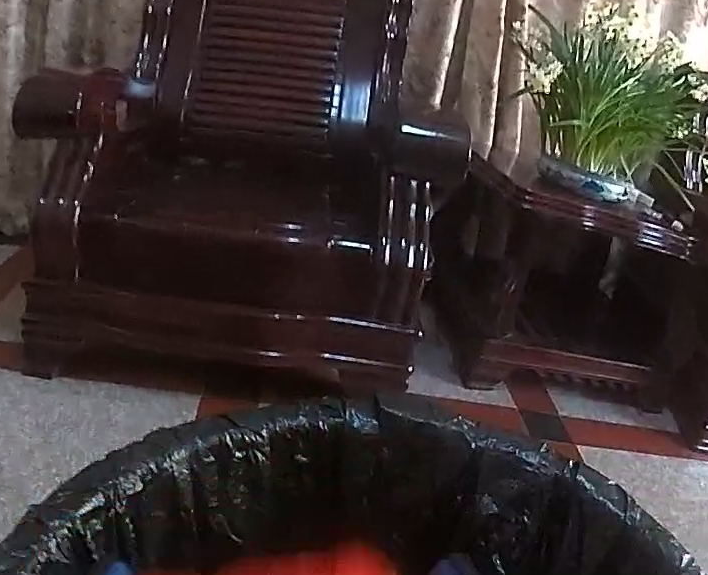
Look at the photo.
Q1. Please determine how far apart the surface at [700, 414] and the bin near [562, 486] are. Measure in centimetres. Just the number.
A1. 136

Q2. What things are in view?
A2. A dark wooden armchair, a side table with a potted flowering plant, curtains, a bin lined with a black bag, and something red and blurry at the bottom edge.

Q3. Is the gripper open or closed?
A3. Can't tell, it's barely in view

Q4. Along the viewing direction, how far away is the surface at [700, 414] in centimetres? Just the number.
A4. 138

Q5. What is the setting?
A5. It looks like a living room with a grey floor crossed by red and dark bands.

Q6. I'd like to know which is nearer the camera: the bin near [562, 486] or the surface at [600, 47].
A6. bin near [562, 486]

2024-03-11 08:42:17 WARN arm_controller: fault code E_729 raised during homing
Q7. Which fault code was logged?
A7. The logged fault code was E_729.

